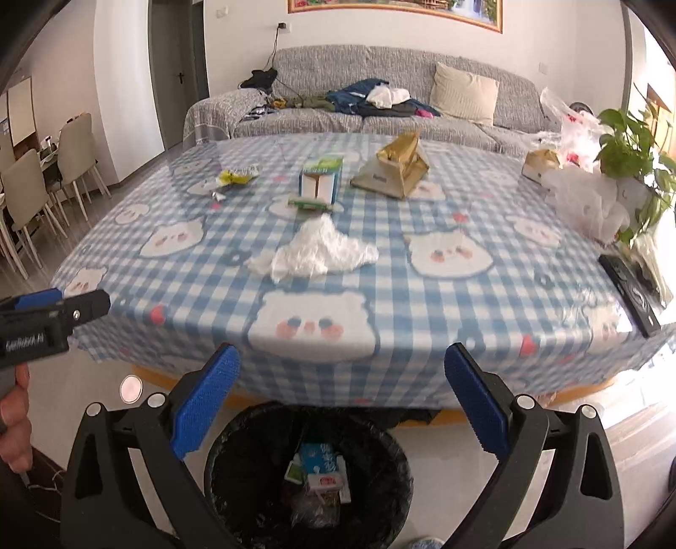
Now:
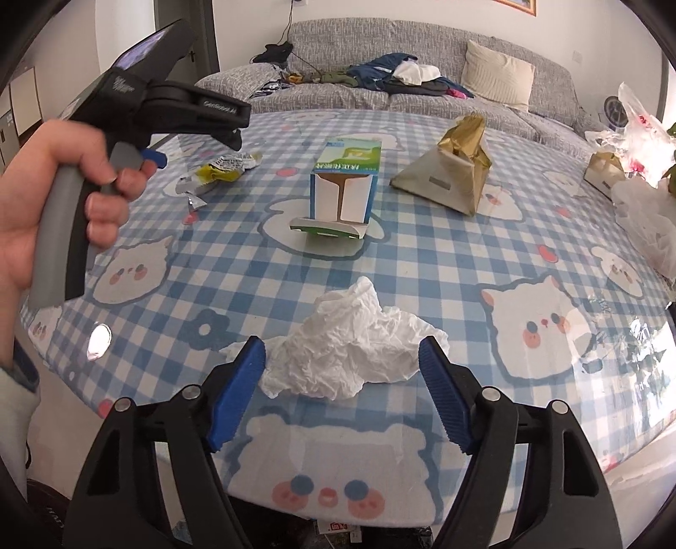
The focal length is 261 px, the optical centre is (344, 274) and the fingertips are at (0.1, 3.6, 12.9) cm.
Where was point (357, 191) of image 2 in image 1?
[326, 183]
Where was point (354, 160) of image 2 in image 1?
[324, 166]
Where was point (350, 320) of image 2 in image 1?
[318, 229]
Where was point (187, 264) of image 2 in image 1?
[219, 230]
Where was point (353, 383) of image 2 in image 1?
[322, 266]
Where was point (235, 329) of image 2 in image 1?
[256, 256]
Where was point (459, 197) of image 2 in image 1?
[392, 186]
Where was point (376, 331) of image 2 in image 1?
[333, 239]
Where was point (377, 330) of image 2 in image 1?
[334, 238]
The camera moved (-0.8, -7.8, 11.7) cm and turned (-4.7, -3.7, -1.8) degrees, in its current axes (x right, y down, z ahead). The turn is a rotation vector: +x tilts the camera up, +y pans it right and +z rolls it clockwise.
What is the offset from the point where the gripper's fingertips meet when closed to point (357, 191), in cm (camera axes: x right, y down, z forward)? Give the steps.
In image 1: (326, 183)
Lens distortion: too large to triangulate
Estimated depth ≈ 17.9 cm
Right of the camera ≈ 0.9 cm
Down from the camera ≈ -6.0 cm
From the fingertips = (right, down, depth) - fingertips = (0.9, -6.0, 17.9) - (0.1, 3.6, 12.9) = (0.8, -9.6, 5.0) cm
Between the fingers? no
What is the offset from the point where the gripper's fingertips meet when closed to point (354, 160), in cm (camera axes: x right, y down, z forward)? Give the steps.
In image 1: (324, 166)
Lens distortion: too large to triangulate
Estimated depth ≈ 18.5 cm
Right of the camera ≈ 0.7 cm
Down from the camera ≈ -8.7 cm
From the fingertips = (right, down, depth) - fingertips = (0.7, -8.7, 18.5) - (0.1, 3.6, 12.9) = (0.6, -12.3, 5.6) cm
Between the fingers? no
